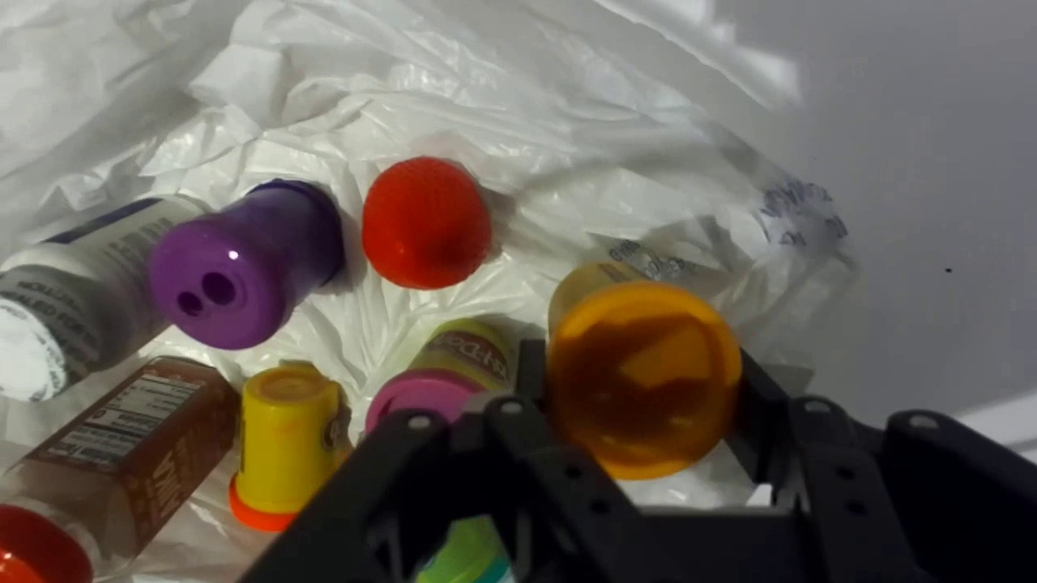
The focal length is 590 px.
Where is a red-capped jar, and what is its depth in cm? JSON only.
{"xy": [130, 462], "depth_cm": 22.1}
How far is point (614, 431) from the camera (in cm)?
14.4
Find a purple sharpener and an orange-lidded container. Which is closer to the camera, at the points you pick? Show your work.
Purple sharpener: pixel (243, 267), depth ≈ 18.2 cm
Orange-lidded container: pixel (644, 380), depth ≈ 14.3 cm
Comparison: 14.3 < 18.2
Answer: orange-lidded container
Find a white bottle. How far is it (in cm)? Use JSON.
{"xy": [82, 292], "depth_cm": 18.2}
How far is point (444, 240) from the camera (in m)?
0.190
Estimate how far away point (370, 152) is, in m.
0.206
